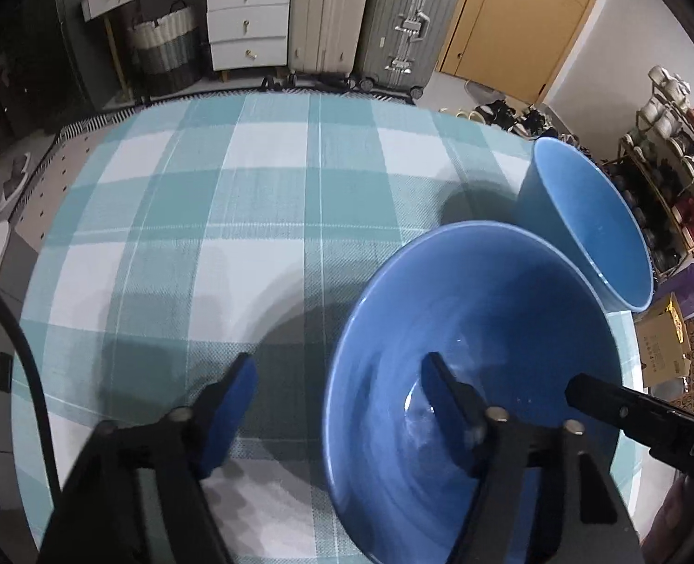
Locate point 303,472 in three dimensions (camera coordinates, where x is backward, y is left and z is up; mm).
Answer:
(-141, 25, -112)

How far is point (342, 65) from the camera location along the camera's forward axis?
100.8cm

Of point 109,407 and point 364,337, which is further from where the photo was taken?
point 109,407

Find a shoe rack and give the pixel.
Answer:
(668, 158)

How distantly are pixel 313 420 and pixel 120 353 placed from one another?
14.1 centimetres

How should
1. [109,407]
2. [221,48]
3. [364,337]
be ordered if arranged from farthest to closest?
[221,48], [109,407], [364,337]

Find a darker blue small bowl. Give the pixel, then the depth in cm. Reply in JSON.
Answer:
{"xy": [435, 307], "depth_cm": 14.4}

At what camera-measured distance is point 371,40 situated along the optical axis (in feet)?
2.914

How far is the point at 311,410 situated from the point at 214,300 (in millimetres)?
95

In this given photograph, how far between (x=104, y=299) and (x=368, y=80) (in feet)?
4.417

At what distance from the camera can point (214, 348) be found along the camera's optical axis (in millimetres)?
163

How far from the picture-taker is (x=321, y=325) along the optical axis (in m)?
0.181

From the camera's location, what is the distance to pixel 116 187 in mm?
202

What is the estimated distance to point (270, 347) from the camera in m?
0.170

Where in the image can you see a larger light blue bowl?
(589,224)

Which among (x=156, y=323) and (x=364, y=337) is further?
(x=156, y=323)

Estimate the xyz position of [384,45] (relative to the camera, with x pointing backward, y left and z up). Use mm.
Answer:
(-902, -170, 1007)

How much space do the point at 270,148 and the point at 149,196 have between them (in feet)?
0.400

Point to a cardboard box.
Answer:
[663,345]

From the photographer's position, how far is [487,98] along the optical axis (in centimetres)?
137.9

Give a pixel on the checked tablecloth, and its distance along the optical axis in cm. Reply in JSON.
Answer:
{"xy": [203, 205], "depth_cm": 20.6}

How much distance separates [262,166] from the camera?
231 mm
